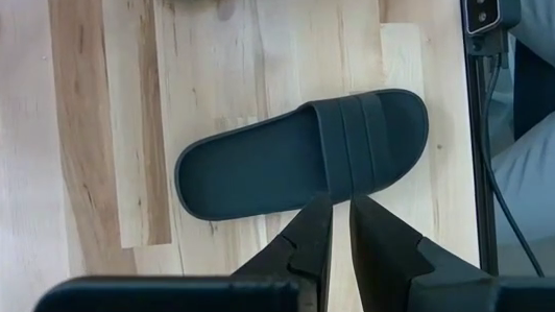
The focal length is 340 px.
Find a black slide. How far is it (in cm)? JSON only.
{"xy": [337, 148], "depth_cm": 28.3}
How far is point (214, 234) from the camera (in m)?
0.32
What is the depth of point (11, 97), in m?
0.29
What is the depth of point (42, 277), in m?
0.30
